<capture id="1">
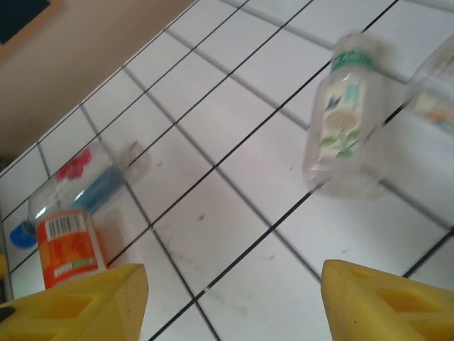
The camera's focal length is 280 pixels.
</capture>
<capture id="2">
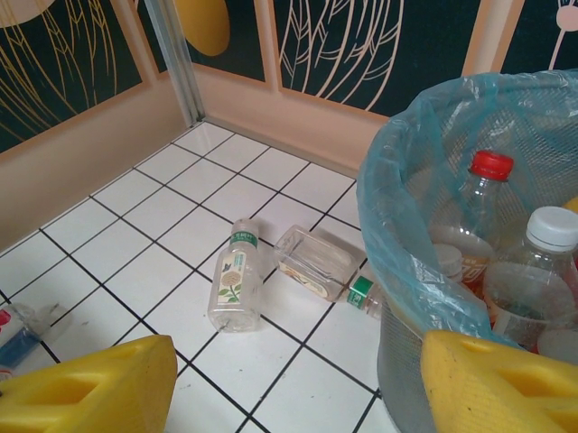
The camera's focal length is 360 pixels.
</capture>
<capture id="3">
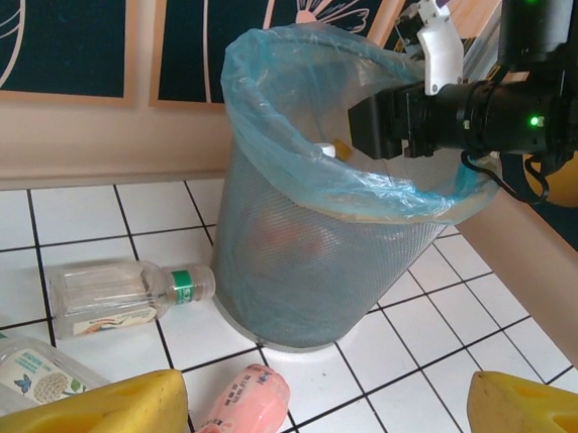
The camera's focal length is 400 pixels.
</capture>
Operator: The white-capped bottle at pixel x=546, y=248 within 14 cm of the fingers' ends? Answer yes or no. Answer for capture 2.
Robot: No
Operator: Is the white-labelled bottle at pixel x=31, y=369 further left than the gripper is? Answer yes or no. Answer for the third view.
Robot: Yes
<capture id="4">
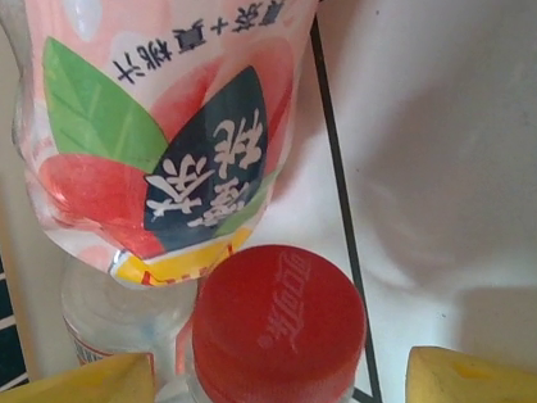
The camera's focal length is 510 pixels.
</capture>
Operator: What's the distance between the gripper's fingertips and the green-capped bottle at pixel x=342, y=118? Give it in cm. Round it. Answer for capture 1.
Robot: It's 18 cm.
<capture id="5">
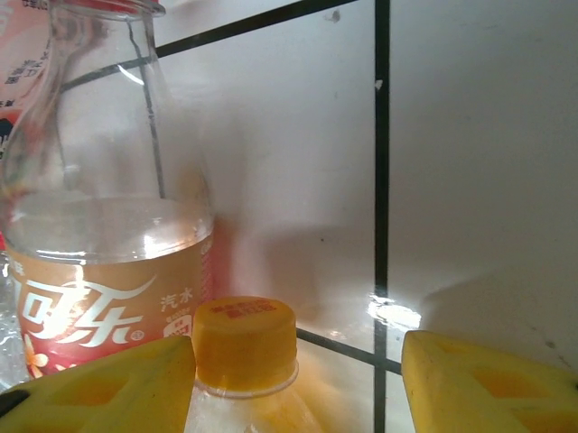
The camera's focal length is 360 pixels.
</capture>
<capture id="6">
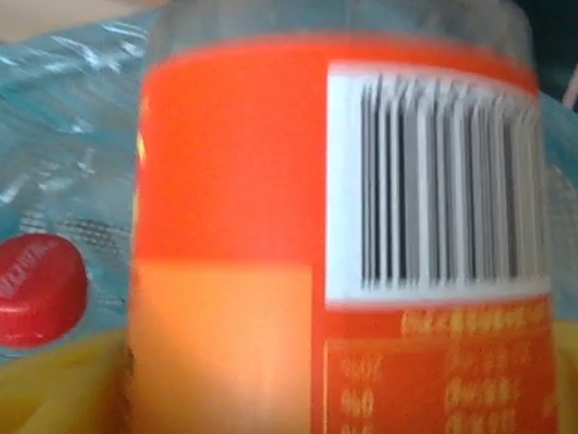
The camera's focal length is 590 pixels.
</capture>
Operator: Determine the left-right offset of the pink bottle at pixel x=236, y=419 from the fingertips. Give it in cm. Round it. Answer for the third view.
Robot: Looks like 8 cm to the left.
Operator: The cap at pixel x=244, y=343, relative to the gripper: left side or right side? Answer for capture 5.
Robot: left
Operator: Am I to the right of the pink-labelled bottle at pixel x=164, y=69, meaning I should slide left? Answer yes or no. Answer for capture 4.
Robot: Yes
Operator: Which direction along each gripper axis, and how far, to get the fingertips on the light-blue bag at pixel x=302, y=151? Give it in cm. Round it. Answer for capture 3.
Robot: 2 cm to the left, 1 cm up and 20 cm forward in the gripper frame.
